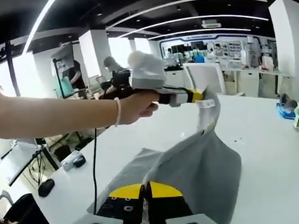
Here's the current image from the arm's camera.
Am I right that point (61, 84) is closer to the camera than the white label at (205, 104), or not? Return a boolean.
false

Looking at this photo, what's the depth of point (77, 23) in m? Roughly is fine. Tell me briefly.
That's 3.1 meters.

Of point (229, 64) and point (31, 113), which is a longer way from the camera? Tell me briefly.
That's point (229, 64).

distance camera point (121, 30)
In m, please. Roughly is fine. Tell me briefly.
Somewhere near 4.9 meters.

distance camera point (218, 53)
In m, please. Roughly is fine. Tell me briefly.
5.4 meters or so.

